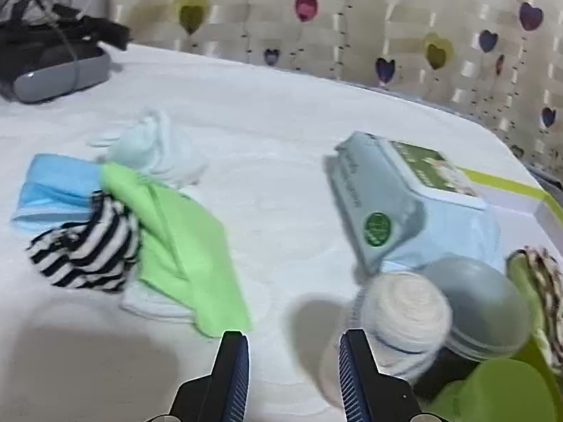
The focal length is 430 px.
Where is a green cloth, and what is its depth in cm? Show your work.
Pixel: (188, 261)
Edges: (151, 178), (214, 336)
Span in the image = sqrt((214 - 151)**2 + (336 - 178)**2) = 170 px
Actual span ~ 9.3 cm
Distance = focal length * actual span / span in the image = 430 * 9.3 / 170 = 23.5 cm
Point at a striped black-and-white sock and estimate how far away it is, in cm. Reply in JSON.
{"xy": [86, 247], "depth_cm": 18.9}
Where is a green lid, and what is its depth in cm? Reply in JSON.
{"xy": [508, 397], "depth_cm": 16.6}
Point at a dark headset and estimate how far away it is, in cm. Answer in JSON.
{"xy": [44, 65], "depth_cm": 35.2}
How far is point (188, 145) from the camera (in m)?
0.281
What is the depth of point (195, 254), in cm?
22.6
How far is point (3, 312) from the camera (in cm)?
19.8
